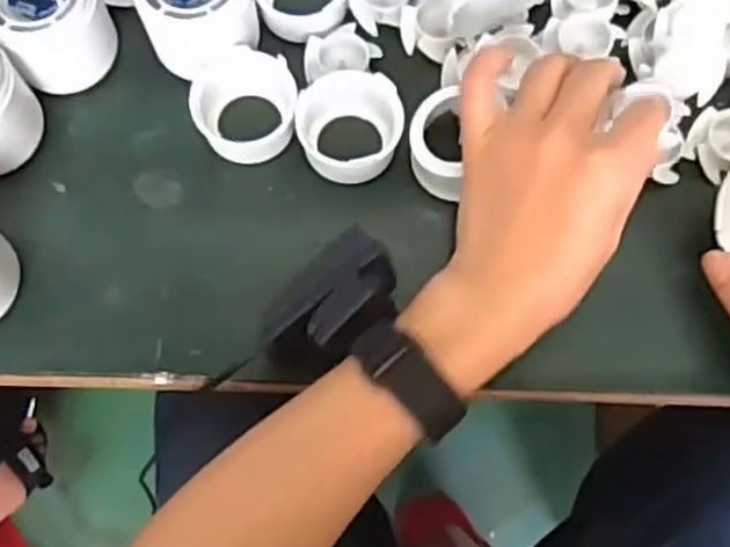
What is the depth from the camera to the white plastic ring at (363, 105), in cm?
39.5
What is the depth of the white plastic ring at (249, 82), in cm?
39.7
